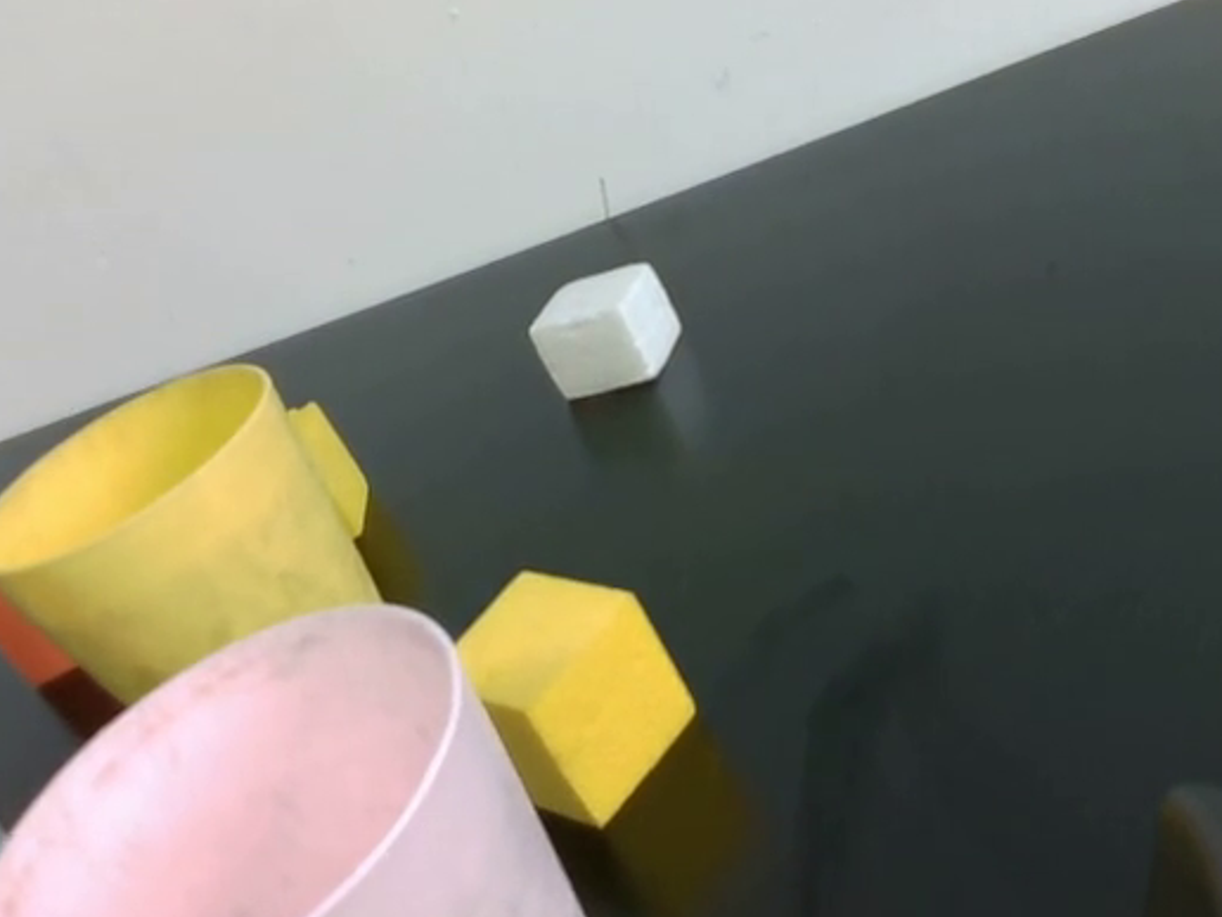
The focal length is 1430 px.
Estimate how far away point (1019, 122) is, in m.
0.455
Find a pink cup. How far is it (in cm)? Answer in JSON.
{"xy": [297, 851], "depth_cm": 25.7}
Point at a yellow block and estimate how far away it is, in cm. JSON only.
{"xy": [564, 657], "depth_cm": 26.9}
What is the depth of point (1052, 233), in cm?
38.8
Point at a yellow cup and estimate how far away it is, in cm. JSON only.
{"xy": [193, 522], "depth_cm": 32.7}
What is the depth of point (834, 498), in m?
0.330
